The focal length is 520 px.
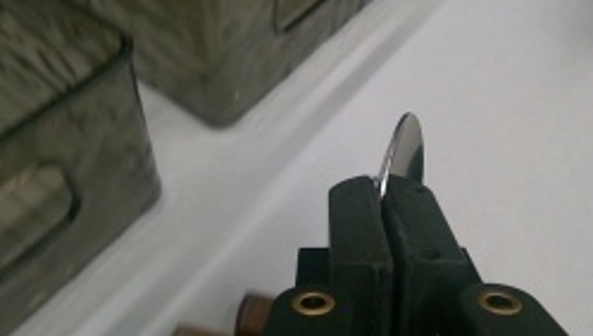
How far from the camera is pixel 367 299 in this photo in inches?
3.04

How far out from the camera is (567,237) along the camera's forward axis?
0.682 feet

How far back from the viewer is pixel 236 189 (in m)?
0.211

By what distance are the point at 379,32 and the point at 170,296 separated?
17.2 centimetres

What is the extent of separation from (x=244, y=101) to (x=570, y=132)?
0.512ft

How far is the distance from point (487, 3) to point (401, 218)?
0.814ft

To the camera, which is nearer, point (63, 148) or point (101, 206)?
point (63, 148)

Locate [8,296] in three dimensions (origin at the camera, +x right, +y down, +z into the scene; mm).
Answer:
(-87, 39, 159)

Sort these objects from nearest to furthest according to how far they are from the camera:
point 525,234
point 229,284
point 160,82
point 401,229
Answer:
1. point 401,229
2. point 229,284
3. point 525,234
4. point 160,82

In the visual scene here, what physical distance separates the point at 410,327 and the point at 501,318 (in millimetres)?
16

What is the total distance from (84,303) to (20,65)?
105 millimetres

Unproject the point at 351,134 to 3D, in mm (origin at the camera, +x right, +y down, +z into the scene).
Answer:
(25, -15, 232)

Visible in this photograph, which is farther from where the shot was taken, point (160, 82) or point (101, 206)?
point (160, 82)

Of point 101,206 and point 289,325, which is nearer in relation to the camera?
point 289,325

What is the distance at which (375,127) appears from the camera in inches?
9.25

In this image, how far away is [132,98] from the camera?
159 mm

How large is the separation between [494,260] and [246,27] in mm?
131

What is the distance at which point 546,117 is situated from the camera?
24.6 cm

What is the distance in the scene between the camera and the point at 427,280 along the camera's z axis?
0.076 meters

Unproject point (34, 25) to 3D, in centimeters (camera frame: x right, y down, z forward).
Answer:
(-8.9, -4.9, 18.3)

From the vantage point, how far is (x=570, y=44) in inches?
11.03

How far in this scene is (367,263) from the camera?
0.077 metres

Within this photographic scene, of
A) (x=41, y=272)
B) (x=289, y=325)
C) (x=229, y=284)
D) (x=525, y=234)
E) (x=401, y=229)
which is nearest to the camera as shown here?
(x=289, y=325)
